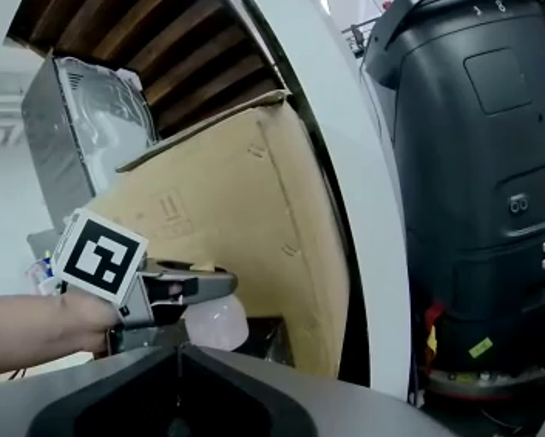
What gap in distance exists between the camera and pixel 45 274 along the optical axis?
40.0 centimetres

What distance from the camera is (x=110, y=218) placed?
0.338m

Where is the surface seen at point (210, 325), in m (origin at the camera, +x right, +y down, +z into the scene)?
(-0.067, 0.126, 0.253)

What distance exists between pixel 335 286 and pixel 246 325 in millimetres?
172

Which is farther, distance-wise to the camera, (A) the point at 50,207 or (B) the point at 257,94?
(B) the point at 257,94

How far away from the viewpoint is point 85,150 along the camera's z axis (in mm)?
724

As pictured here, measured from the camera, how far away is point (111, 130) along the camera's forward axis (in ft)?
2.753

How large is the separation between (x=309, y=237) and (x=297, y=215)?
0.034 m

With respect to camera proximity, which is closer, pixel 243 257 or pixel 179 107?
pixel 243 257

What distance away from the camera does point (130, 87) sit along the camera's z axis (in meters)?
1.039

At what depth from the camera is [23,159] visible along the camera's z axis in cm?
158.1

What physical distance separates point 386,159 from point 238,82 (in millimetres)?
1769

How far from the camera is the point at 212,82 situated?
1823 mm

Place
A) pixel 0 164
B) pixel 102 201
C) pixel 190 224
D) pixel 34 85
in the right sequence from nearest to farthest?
pixel 190 224
pixel 102 201
pixel 34 85
pixel 0 164

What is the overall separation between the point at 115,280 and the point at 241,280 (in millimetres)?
186

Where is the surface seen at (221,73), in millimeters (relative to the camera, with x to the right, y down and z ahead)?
(-355, -1235, 1787)

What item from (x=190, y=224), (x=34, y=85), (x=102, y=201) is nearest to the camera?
(x=190, y=224)

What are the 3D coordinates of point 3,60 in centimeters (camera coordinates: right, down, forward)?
(-178.7, -125.6, 75.6)

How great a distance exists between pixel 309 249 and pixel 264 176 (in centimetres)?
10.4

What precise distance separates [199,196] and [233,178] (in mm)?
53

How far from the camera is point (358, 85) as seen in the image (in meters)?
0.441

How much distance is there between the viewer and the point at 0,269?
117.9cm

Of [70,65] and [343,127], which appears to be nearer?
[343,127]
